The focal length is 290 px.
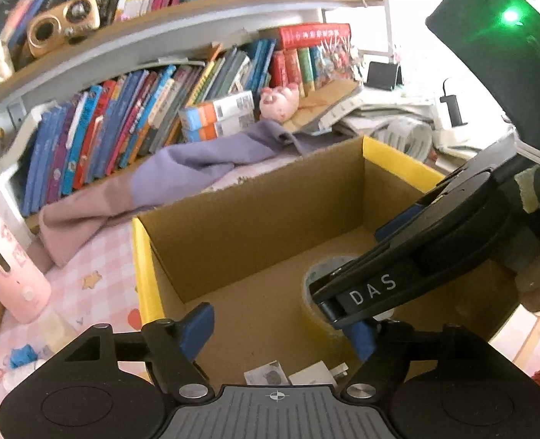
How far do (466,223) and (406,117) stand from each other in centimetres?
41.6

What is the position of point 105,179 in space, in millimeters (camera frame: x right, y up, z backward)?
(-351, 90, -536)

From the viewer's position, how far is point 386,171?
261 millimetres

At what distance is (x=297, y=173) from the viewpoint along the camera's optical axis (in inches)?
10.67

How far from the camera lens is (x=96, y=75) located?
1.825 ft

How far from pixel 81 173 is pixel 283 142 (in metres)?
0.424

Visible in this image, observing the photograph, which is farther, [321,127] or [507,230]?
[321,127]

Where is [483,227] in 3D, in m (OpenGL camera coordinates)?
(0.067, -0.001, -0.072)

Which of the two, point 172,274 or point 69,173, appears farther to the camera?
point 69,173

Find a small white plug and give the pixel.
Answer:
(316,372)

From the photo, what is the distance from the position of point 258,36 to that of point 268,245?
0.579 metres

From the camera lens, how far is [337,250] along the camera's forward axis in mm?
320

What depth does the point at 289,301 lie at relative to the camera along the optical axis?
0.906ft

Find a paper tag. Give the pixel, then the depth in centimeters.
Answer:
(266, 376), 19.9 centimeters

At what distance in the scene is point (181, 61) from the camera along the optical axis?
49.9 cm

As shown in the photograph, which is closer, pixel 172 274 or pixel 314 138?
pixel 172 274

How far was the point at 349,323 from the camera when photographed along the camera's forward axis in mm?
112

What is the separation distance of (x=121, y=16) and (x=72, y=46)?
129 millimetres

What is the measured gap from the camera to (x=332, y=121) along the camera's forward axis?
498 mm
